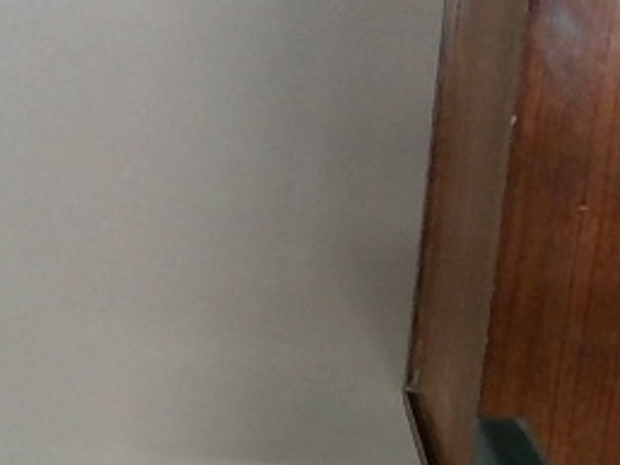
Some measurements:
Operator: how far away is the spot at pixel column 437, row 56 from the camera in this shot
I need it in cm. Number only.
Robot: 63.1
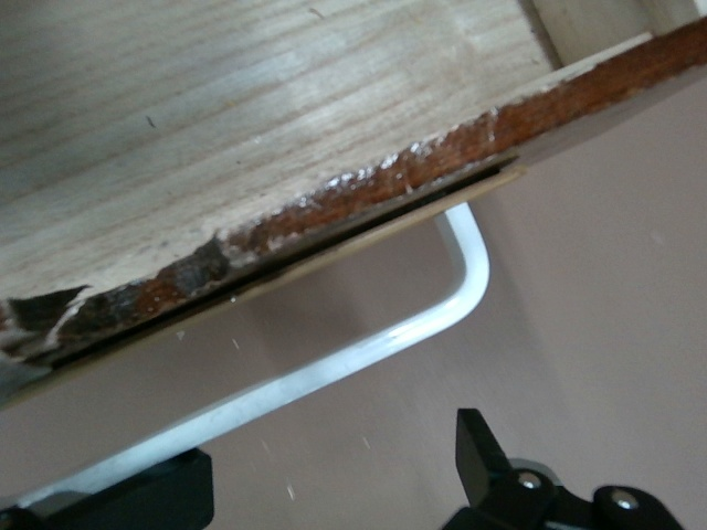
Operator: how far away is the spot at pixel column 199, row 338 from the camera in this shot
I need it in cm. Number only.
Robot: 26.8
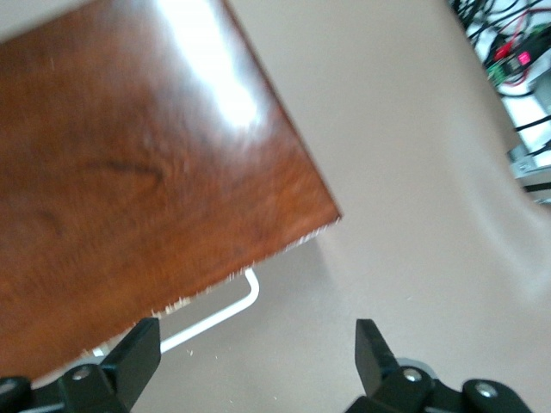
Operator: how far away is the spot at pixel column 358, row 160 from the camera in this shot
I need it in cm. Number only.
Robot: 48.7
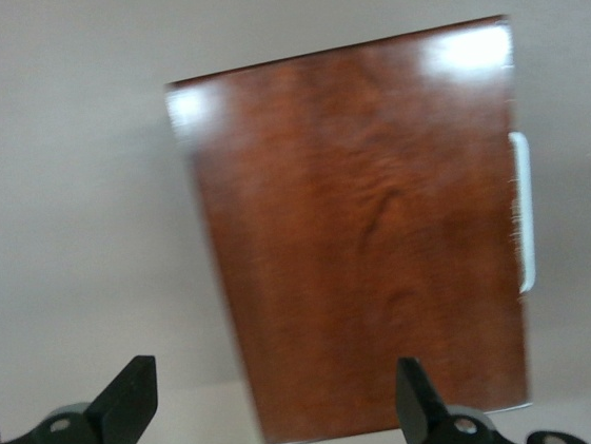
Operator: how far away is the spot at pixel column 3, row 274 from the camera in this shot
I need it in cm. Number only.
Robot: 58.7
